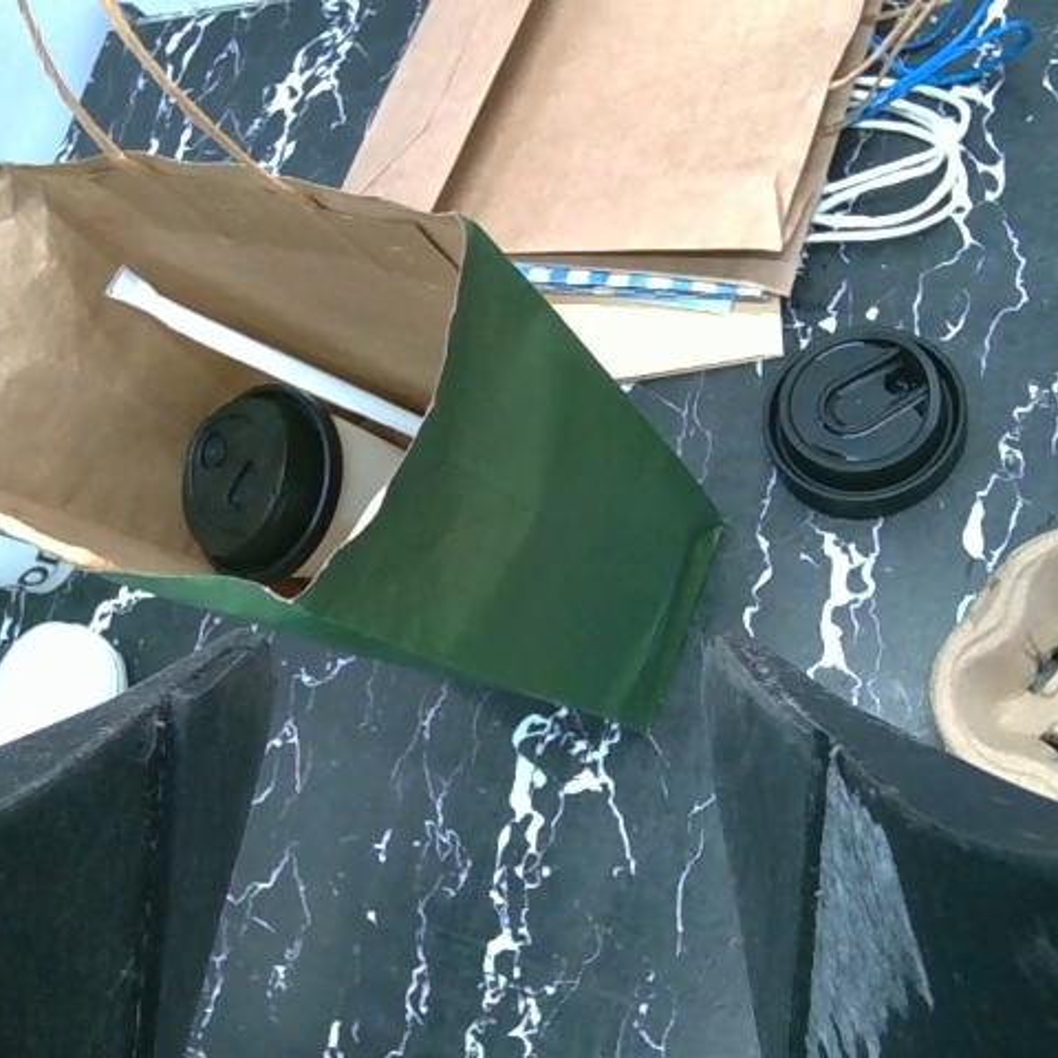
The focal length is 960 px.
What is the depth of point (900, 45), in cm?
47.6
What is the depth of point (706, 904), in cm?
41.8
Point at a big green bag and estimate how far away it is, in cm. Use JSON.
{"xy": [512, 583], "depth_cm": 30.6}
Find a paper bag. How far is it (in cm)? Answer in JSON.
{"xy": [596, 122], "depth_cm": 52.9}
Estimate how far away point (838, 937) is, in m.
0.089
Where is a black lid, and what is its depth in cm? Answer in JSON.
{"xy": [862, 428], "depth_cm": 42.3}
